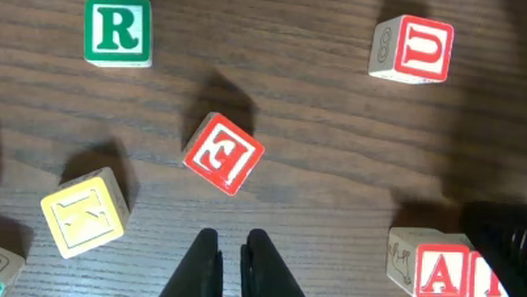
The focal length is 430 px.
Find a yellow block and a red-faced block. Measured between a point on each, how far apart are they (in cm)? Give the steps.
Yellow block: at (84, 209), depth: about 19.5 cm
Red-faced block: at (223, 153), depth: about 20.4 cm
Offset across the image: about 6.8 cm
Depth offset = 20.4 - 19.5 = 0.9 cm
Total distance = sqrt(offset across the image^2 + depth offset^2) = sqrt(6.8^2 + 0.9^2) = 6.9 cm
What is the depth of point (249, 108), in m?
0.236
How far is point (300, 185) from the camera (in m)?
0.240
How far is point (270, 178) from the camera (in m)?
0.238
